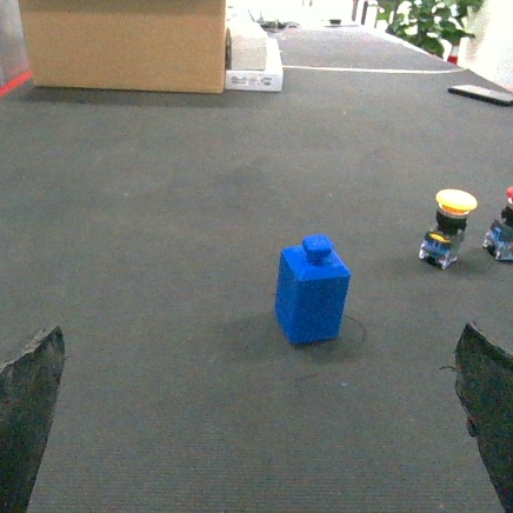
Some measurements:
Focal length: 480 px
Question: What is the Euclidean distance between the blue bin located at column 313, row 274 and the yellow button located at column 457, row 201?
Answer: The Euclidean distance from the blue bin located at column 313, row 274 to the yellow button located at column 457, row 201 measures 8.0 inches.

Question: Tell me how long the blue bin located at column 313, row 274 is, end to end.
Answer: The span of the blue bin located at column 313, row 274 along its longest direction is 3.7 inches.

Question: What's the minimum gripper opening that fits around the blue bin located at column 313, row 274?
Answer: The real width of the blue bin located at column 313, row 274 is roughly 2.3 inches.

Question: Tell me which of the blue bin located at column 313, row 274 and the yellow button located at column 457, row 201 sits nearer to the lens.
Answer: Looking at the blue bin located at column 313, row 274 and the yellow button located at column 457, row 201, the camera sits closer to the blue bin.

